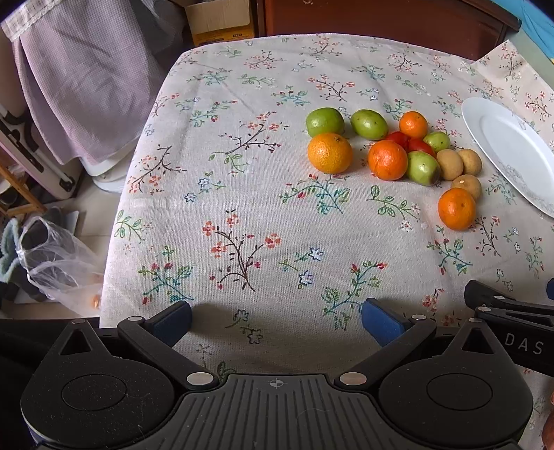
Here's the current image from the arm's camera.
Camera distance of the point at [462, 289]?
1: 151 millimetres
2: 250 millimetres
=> 1
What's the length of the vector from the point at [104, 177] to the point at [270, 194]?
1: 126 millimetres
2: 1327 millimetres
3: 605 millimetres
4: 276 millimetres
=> 3
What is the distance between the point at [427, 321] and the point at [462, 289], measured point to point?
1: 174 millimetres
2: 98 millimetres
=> 2
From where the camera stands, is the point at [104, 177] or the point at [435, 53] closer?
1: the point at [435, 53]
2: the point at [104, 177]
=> 1
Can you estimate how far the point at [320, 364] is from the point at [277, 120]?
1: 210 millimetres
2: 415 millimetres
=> 1
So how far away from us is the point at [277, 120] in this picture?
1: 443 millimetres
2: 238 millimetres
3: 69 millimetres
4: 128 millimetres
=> 2
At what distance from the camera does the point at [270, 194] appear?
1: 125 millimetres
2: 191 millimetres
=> 2
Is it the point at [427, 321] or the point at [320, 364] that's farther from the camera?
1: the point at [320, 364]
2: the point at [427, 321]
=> 1
